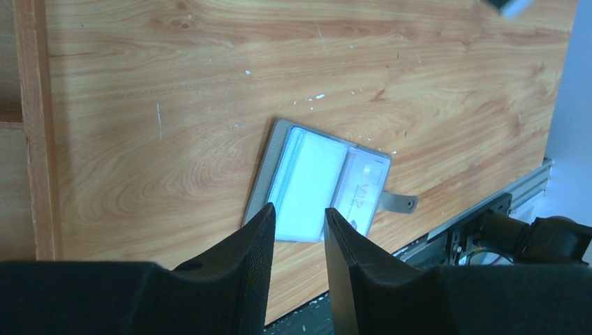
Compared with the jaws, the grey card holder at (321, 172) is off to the right.
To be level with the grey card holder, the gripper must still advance 90 mm.
